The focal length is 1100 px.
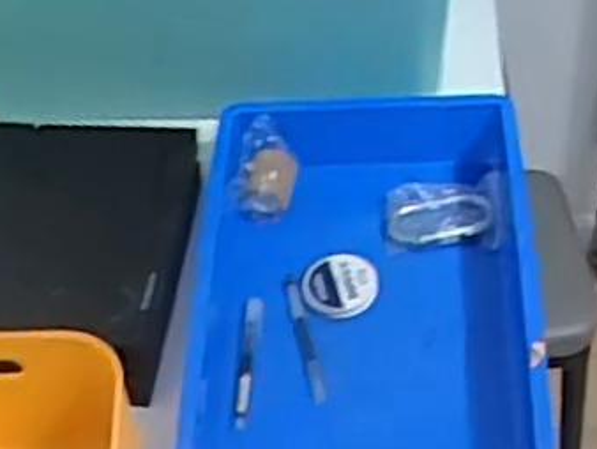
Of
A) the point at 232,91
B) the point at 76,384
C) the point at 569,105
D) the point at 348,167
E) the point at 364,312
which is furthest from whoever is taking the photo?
the point at 569,105

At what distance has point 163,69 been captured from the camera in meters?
1.30

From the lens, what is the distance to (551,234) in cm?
189.4

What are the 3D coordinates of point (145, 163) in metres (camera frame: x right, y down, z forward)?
(-0.151, -0.059, 1.110)

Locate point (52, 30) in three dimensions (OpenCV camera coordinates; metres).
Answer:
(-0.263, -0.206, 1.222)

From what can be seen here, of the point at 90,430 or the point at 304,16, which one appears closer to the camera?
the point at 90,430

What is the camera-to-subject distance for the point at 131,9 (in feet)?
3.86

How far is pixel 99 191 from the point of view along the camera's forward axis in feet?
3.54

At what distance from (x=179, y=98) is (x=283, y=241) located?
37.2cm

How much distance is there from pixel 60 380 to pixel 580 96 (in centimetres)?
110.2

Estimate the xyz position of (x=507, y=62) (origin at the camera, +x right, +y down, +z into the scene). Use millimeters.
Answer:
(311, -239, 1640)

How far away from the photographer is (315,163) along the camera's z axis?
3.687 feet

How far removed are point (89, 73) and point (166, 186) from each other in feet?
0.90

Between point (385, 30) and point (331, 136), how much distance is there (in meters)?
0.19

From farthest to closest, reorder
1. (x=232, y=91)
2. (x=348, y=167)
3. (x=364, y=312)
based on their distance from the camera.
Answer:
1. (x=232, y=91)
2. (x=348, y=167)
3. (x=364, y=312)

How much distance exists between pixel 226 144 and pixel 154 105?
11.96 inches

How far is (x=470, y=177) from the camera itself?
3.572 ft

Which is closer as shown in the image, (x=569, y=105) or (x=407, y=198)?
(x=407, y=198)

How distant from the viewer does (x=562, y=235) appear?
1902mm

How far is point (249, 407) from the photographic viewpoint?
941 millimetres

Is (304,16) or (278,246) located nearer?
(278,246)

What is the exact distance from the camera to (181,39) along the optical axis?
1.25 meters

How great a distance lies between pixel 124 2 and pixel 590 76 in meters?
0.83
